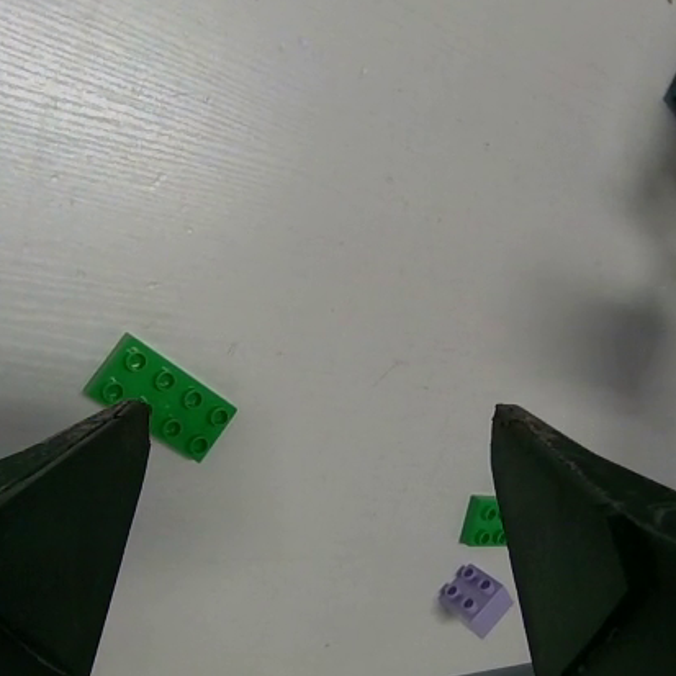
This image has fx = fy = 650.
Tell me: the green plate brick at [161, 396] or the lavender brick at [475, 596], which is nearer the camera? The green plate brick
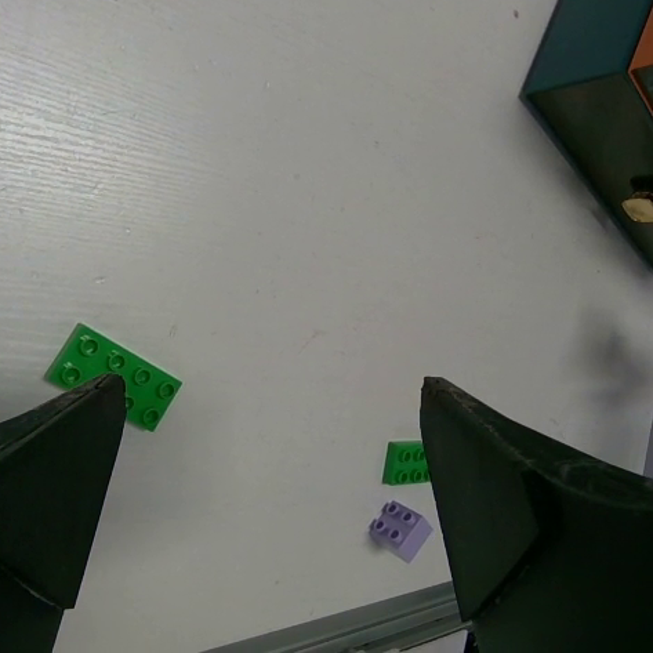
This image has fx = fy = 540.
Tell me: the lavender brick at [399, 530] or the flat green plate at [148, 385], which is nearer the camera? The flat green plate
